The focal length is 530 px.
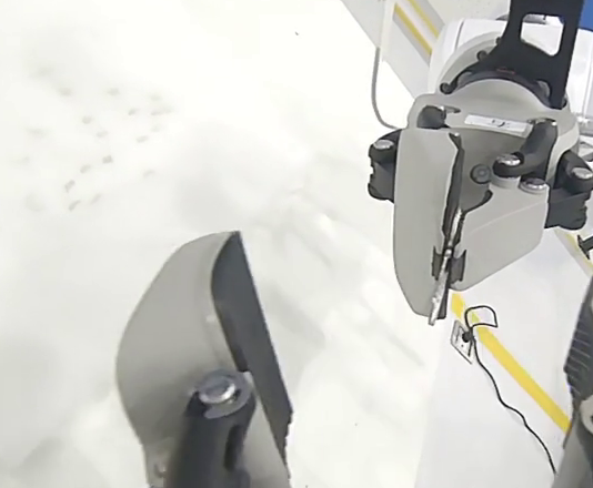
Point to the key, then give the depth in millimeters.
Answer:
(438, 300), 158 millimeters

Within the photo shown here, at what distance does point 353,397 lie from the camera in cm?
35.4

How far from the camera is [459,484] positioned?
1582 mm

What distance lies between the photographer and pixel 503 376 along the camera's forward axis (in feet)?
6.686

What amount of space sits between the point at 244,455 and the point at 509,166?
134 mm

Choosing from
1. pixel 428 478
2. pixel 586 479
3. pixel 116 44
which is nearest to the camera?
pixel 586 479

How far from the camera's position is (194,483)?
0.079m

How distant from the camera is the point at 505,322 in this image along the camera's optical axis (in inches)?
88.83

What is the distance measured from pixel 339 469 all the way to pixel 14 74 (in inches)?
10.72

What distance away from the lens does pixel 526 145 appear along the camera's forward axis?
18.4cm

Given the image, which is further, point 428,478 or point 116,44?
point 428,478

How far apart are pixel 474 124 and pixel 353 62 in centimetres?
42.4

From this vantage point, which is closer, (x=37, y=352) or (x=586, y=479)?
(x=586, y=479)

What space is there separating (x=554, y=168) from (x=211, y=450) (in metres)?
0.161

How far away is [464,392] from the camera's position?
1.835 meters

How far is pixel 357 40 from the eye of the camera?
0.630 meters

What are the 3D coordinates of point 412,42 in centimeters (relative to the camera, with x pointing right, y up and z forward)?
(60.2, 106.4, 280.2)

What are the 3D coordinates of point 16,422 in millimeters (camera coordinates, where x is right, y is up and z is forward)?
(-107, -69, 224)
